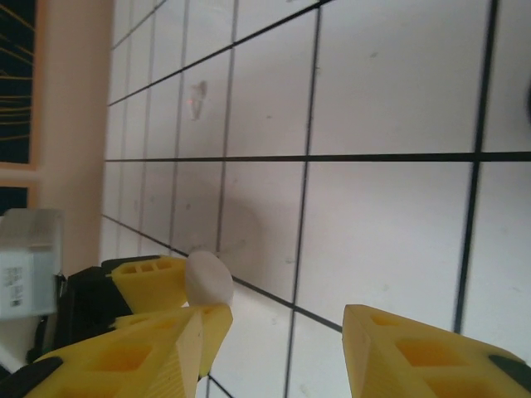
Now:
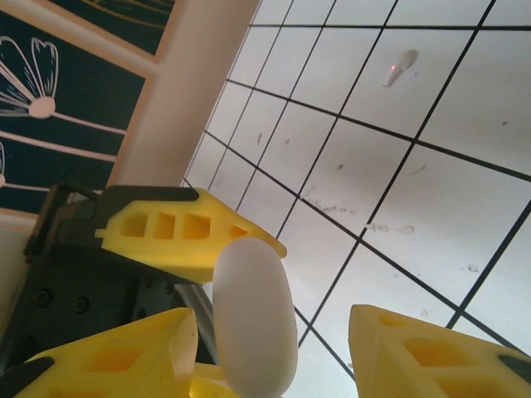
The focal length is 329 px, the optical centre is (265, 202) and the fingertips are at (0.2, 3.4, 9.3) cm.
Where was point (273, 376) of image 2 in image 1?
out of view
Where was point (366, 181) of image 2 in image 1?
[206, 212]
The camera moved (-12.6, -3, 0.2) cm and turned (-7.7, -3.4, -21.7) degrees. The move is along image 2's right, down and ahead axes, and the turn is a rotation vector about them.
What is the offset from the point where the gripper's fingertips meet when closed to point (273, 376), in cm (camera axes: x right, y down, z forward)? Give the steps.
Match in image 1: out of view, so can't triangulate
Depth by eye ~ 8.7 cm
Right of the camera = (x - centre x) * depth / focal length = (273 - 265) * 8.7 / 329 = 0.2 cm
Down from the camera = (y - centre y) * depth / focal length = (376 - 202) * 8.7 / 329 = 4.6 cm
Offset = (right, down, depth) - fingertips = (0.2, 4.6, 8.7) - (0.2, 3.4, 9.3) = (0.0, 1.2, -0.6) cm
Between the fingers? yes
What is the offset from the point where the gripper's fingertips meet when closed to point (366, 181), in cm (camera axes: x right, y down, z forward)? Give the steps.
Match in image 1: (206, 212)
Lens distortion: small
Without the rotation = (206, 212) rotated by (7.7, 3.4, 21.7) degrees = (234, 150)
Disparity in x = 234 - 366 = -132 px
Pixels from centre = 234 - 265 = -31 px
Depth = (focal length * move right - pixels from centre * move ahead) / disparity = (329 * (-12.6) - (-31) * 0.2) / (-132) = (-4145.4 - (-6.2)) / (-132) = -4139.2 / (-132) = 31.4 cm
Right of the camera = (x - centre x) * depth / focal length = (366 - 265) * 31.4 / 329 = 9.6 cm
Down from the camera = (y - centre y) * depth / focal length = (181 - 202) * 31.4 / 329 = -2.0 cm
Offset = (right, down, depth) - fingertips = (9.6, -2.0, 31.4) - (0.2, 3.4, 9.3) = (9.4, -5.4, 22.1) cm
Between the fingers? no
